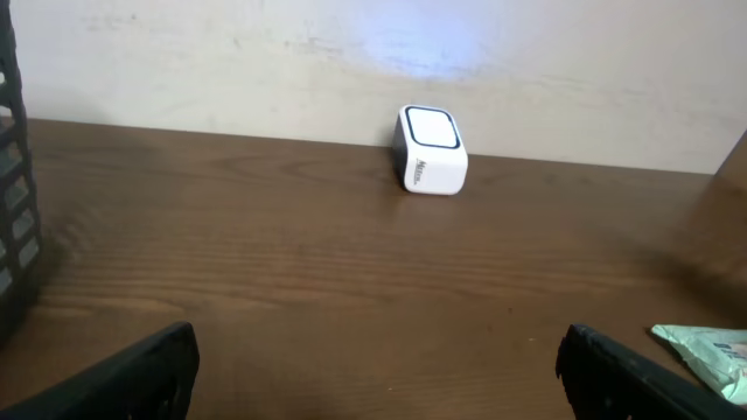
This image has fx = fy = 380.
**Question:** So is the crinkled snack packet left of the fingers, or right of them?
**Answer:** right

**Question:** Using the camera on my hand, how far up or down is the crinkled snack packet from where I point, in cm?
**Answer:** down 18.1

